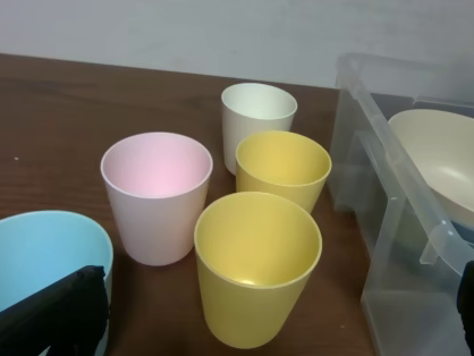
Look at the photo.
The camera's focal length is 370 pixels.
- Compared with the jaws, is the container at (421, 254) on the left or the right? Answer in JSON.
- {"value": "right"}
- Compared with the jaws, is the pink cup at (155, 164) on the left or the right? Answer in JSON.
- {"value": "left"}
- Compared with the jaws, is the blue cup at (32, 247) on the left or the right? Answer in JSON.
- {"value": "left"}
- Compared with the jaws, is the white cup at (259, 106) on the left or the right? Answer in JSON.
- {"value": "left"}
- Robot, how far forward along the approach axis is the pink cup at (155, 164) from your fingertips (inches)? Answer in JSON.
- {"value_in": 7.4}
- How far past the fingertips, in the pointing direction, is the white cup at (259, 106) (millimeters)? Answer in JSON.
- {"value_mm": 301}
